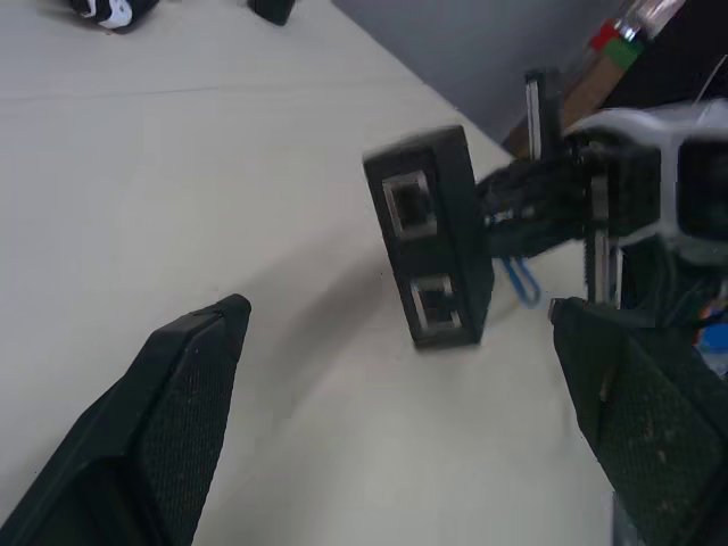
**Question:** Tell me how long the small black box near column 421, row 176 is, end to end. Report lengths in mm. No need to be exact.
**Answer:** 59 millimeters

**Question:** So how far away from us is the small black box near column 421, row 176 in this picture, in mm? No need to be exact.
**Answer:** 116 millimeters

